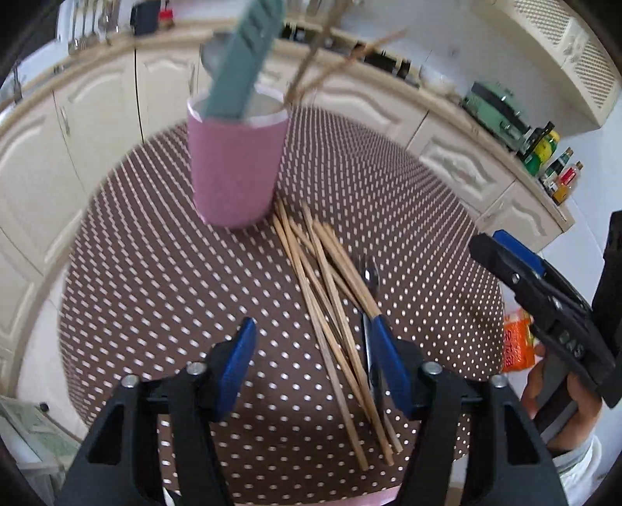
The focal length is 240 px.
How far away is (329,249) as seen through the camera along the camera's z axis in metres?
0.21

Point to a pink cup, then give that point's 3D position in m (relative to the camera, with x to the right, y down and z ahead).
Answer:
(235, 167), at (-0.055, -0.066, 0.156)

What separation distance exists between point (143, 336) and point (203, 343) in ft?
0.16

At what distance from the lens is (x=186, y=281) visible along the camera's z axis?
17.3 cm

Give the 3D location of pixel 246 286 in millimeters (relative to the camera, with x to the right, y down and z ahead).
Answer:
(-54, 21, 187)

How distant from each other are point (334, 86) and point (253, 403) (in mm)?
764

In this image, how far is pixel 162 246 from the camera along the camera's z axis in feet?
0.59

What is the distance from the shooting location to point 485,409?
5.0 cm

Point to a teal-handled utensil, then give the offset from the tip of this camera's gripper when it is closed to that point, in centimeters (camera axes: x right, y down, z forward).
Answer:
(245,66), offset (-3.5, -13.6, -3.9)

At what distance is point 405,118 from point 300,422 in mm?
761

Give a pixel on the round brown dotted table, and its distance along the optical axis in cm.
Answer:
(148,280), 16.2 cm

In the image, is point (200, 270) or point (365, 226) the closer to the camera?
point (200, 270)

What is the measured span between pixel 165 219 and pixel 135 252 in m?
0.04

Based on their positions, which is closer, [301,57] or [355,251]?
[355,251]

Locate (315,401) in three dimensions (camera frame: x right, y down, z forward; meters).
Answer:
(0.002, 0.102, 0.153)

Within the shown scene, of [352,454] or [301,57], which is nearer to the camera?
[352,454]

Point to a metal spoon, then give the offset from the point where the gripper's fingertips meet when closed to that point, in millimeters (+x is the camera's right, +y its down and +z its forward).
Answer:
(369, 280), offset (53, -16, 86)

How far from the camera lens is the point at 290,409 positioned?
146 mm

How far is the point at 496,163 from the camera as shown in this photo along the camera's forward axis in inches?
22.52

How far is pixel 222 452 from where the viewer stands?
0.12m

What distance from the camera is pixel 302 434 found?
0.14 metres
